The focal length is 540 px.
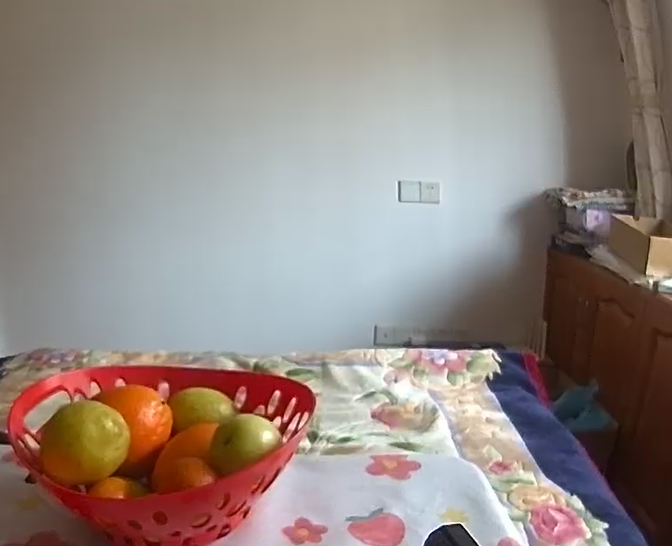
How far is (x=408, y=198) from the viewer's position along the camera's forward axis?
2.170m

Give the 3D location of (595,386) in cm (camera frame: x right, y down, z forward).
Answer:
(94.4, 35.2, 175.4)

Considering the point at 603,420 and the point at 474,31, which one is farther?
the point at 474,31

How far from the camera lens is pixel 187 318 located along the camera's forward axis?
2211mm

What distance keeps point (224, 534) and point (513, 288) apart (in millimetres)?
2085

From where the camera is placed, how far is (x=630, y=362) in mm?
1573

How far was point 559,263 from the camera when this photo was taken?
2.117 m

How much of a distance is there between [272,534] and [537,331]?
2096 mm

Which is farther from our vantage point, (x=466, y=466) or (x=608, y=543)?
(x=608, y=543)

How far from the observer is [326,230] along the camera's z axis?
2.177 m

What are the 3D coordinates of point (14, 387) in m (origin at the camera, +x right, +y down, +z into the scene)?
(-0.792, 0.270, 1.155)

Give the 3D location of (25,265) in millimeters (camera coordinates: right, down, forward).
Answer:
(-1347, -73, 2111)

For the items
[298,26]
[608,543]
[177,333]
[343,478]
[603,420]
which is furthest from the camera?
[177,333]

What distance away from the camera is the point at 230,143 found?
2.078 metres

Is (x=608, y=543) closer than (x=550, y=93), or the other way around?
(x=608, y=543)

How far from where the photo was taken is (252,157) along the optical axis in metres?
2.096

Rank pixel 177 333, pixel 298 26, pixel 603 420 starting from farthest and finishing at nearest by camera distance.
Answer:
pixel 177 333 > pixel 298 26 > pixel 603 420

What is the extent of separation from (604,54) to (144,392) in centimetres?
242.9

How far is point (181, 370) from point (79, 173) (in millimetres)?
1864

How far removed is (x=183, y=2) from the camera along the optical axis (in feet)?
6.367

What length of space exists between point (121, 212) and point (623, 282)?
6.253ft

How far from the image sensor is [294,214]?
2.155 m

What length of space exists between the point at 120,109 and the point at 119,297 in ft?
2.629
